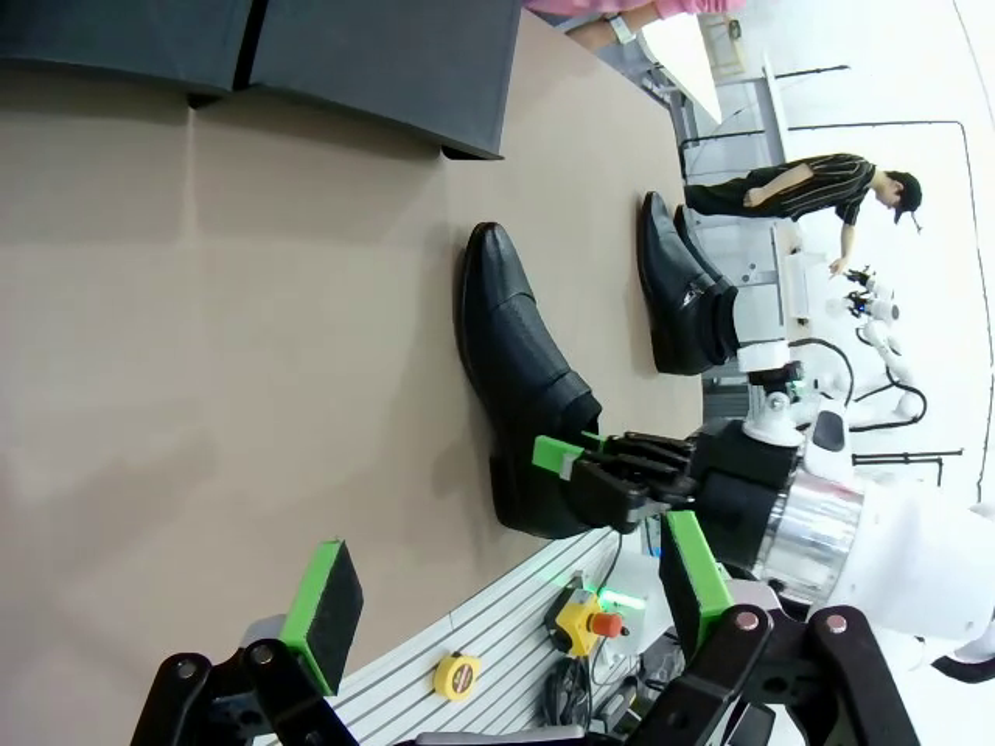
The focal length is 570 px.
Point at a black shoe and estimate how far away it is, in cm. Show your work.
Location: (530, 392)
Edges: (494, 224), (565, 535)
Apparent size = √((565 − 494)² + (535 − 224)²) = 319 px
Real size ≈ 26.0 cm
Distance from the camera = focal length × real size / apparent size = 570 × 26.0 / 319 = 46.5 cm
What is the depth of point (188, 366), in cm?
27.4
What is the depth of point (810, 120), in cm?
311.8
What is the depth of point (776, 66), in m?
3.20
